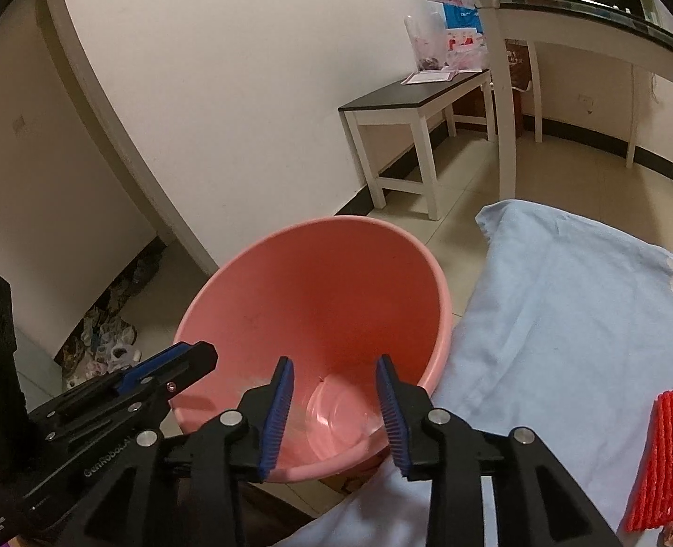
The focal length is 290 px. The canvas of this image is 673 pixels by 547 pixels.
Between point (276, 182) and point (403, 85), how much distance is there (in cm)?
66.8

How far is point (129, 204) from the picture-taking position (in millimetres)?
1452

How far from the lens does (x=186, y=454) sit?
0.190ft

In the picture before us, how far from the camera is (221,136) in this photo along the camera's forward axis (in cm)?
65.8

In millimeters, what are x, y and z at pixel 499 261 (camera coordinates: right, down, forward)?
(129, -11, 203)

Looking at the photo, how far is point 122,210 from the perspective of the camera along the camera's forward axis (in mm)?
1423

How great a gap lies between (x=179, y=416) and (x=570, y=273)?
0.316 meters

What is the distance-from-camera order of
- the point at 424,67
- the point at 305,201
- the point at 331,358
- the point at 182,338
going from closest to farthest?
the point at 182,338, the point at 331,358, the point at 305,201, the point at 424,67

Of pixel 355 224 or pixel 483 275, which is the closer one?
pixel 483 275

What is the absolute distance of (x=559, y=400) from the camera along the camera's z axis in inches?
4.89

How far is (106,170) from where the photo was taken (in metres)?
1.252

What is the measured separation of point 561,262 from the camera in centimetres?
18.3

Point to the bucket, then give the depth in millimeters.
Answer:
[320,301], 313 millimeters

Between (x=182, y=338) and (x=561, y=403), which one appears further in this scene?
(x=182, y=338)

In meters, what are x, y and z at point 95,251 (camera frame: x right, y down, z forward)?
(-1.529, -0.171, 1.353)

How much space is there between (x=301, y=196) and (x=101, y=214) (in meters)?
1.405

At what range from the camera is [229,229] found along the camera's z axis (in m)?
0.768

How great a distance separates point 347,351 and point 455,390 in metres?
0.194
